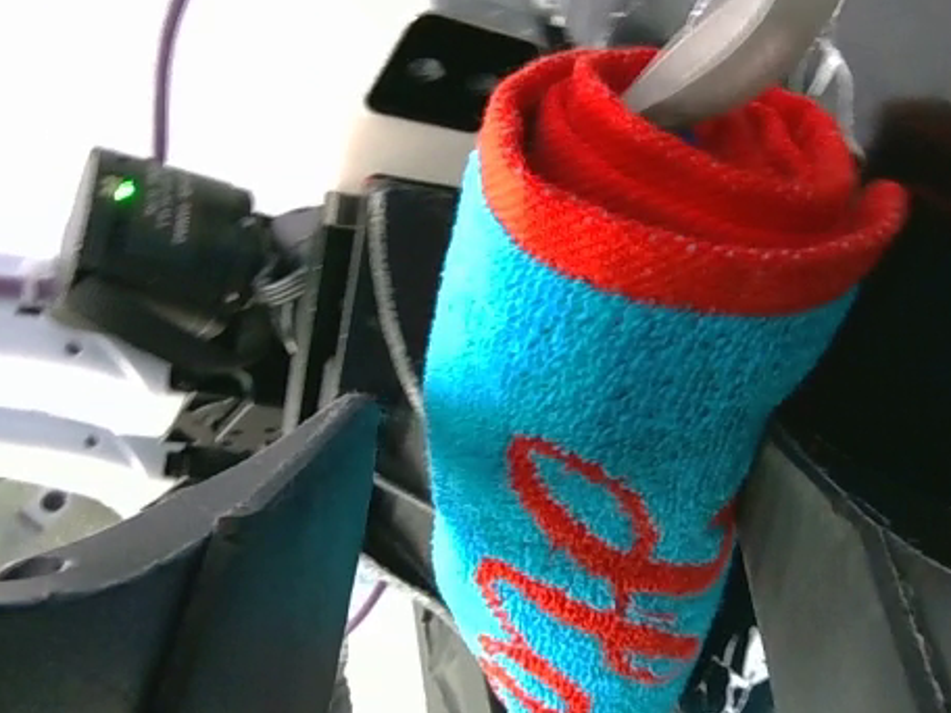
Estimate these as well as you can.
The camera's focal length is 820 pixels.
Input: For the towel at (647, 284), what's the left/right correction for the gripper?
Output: 1.3 cm right
